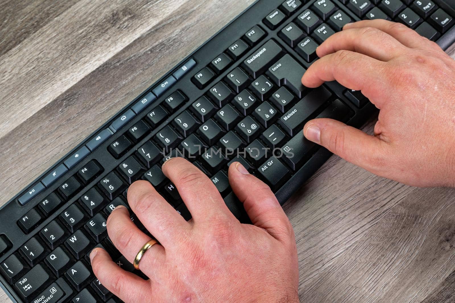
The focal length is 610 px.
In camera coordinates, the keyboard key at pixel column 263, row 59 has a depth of 489 millimeters.
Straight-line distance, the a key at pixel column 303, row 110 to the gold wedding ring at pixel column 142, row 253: 167 millimeters.
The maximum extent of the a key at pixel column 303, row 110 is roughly 45 millimeters.
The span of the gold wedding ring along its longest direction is 23 millimeters.
